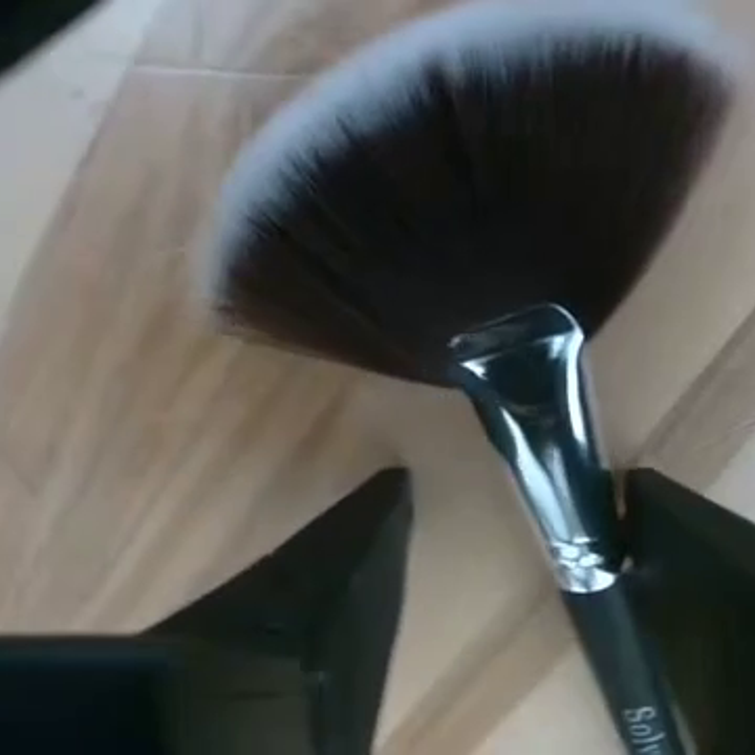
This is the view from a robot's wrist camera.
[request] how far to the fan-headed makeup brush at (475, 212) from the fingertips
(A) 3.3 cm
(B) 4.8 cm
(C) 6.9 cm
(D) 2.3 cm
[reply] (B) 4.8 cm
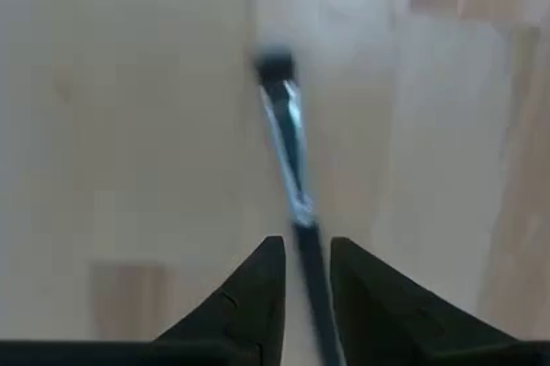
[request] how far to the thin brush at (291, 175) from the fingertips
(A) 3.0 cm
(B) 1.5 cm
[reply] (A) 3.0 cm
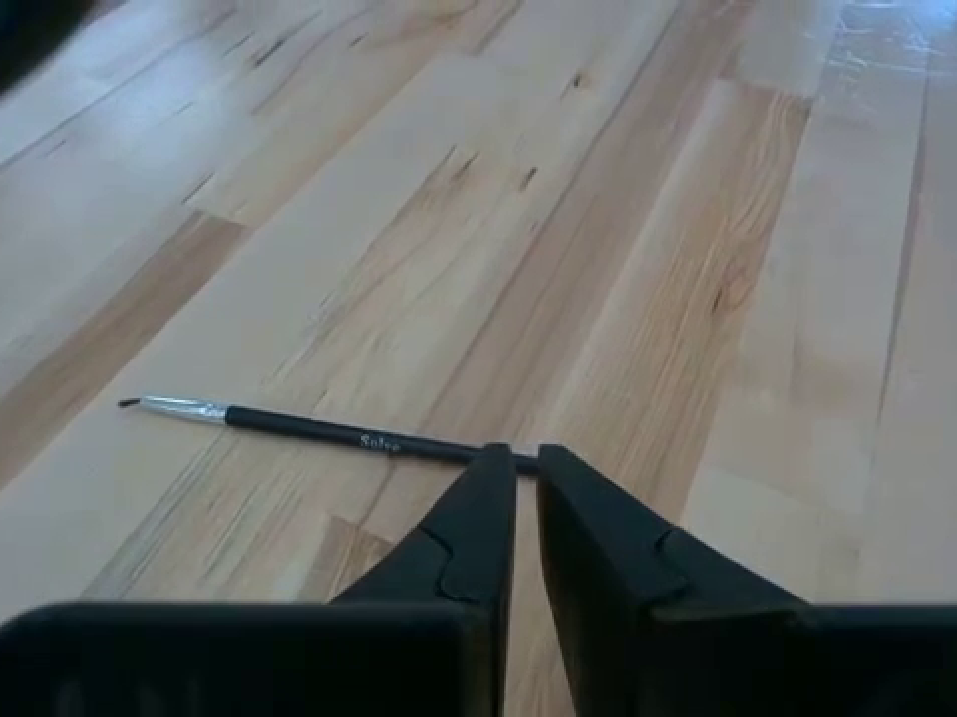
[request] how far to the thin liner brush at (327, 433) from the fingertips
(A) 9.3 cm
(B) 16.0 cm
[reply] (A) 9.3 cm
